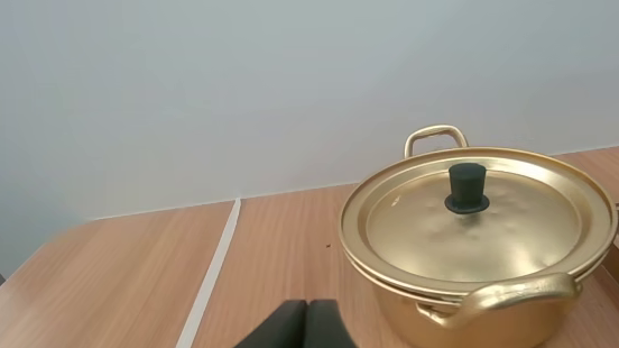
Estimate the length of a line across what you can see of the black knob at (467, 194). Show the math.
True span ~ 3.1 cm
Edge pixels: (467, 163), (467, 213)
Span in the image = 213 - 163 = 50 px
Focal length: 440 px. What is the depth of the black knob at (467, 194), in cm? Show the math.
Distance from the camera = focal length * true span / span in the image = 440 * 3.1 / 50 = 27.3 cm
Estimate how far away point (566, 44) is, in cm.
42.6
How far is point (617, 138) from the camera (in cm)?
48.1
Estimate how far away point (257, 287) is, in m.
0.363
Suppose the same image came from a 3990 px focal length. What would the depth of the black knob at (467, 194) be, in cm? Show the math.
Distance from the camera = focal length * true span / span in the image = 3990 * 3.1 / 50 = 247.4 cm
